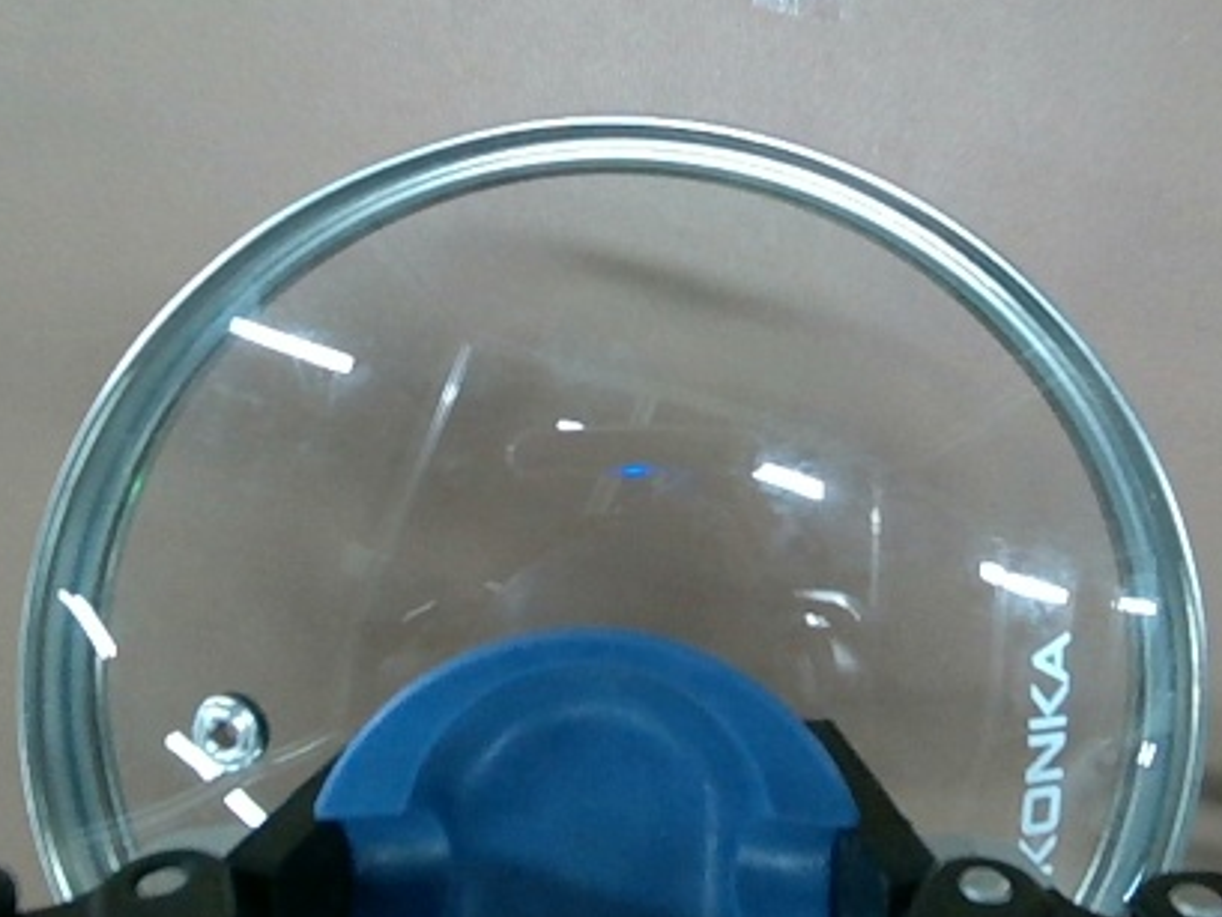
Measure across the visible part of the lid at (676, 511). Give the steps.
True size ≈ 16.6 cm
Edge pixels: (51, 503), (1174, 519)
Size in pixels = √((1174 − 51)² + (519 − 503)²) = 1123 px
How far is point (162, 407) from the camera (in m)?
0.17
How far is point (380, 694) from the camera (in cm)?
28.0
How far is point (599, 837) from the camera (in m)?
0.12
